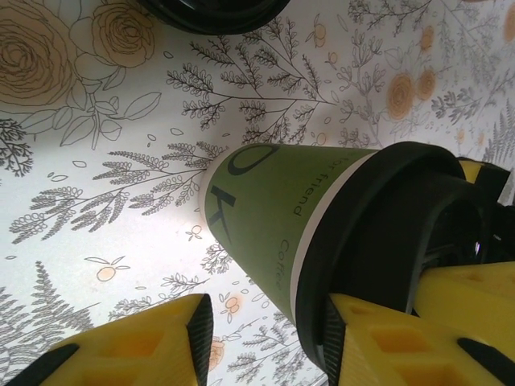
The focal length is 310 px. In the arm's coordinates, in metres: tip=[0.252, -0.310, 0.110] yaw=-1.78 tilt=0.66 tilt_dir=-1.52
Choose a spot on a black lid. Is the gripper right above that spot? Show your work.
Black lid: pixel (197, 16)
Where the gripper would land: (157, 217)
Error right in the image ~ 0.015 m
Error up in the image ~ 0.092 m
Image right, in the arm's axes = (cos(yaw), sin(yaw)) = (cos(-1.78), sin(-1.78)) = (-0.208, -0.978)
Image up, in the arm's axes = (-sin(yaw), cos(yaw)) = (0.978, -0.208)
Move = error right * image right + error up * image up = 0.015 * (-0.208, -0.978) + 0.092 * (0.978, -0.208) = (0.087, -0.034) m
Target = tip + move = (0.252, -0.310) + (0.087, -0.034) = (0.339, -0.344) m
Length of the move = sqrt(0.087**2 + (-0.034)**2) = 0.093 m
Lined up (within 0.02 m)? 0.093 >= 0.02, so no
